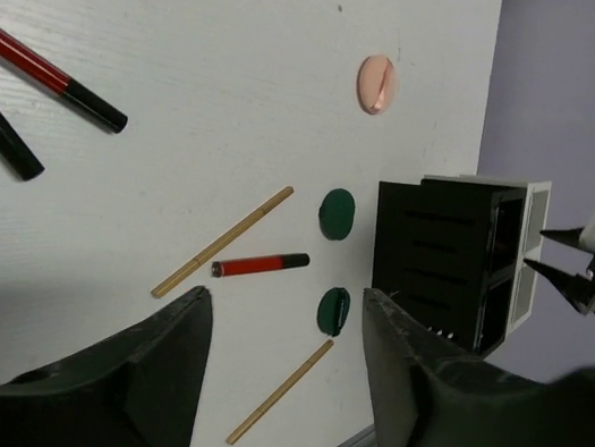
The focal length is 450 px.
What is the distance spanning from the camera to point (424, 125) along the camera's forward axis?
22.39 inches

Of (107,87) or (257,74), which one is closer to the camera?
(107,87)

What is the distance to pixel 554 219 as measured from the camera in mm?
698

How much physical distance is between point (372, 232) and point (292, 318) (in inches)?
5.83

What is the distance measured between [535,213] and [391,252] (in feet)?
0.738

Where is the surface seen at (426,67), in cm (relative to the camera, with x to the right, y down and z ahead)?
(15.8, -19.0, 55.0)

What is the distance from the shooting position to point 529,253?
0.560 m

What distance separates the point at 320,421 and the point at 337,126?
327 millimetres

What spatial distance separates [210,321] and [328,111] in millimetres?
317

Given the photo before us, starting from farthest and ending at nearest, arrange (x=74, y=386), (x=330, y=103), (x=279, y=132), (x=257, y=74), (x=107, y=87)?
(x=330, y=103) → (x=279, y=132) → (x=257, y=74) → (x=107, y=87) → (x=74, y=386)

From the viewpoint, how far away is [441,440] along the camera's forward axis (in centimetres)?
6.2

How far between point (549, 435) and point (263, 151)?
1.135ft

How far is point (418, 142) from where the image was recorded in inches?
22.25

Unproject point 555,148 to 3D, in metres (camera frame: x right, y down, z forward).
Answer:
(0.406, -0.118, 0.696)

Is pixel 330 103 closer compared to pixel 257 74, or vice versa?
pixel 257 74

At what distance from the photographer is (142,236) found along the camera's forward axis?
11.91 inches

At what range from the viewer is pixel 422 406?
7.1 centimetres

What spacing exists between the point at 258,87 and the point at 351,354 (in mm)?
327

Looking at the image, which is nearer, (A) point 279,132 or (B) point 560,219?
(A) point 279,132

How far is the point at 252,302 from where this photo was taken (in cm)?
38.9

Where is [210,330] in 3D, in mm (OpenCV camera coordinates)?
(-29, 35, 146)

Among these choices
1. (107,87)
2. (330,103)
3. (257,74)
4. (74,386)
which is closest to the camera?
(74,386)

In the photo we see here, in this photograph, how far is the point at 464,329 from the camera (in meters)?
0.457
